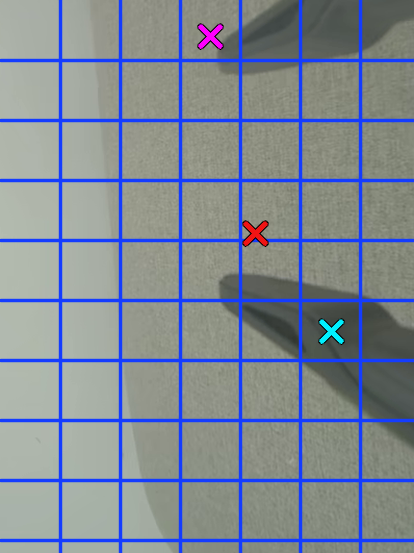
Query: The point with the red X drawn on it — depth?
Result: 29.6 cm
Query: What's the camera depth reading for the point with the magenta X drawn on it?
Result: 29.2 cm
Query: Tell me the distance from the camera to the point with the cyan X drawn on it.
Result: 8.4 cm
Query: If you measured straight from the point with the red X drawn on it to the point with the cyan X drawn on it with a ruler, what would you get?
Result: 21.5 cm
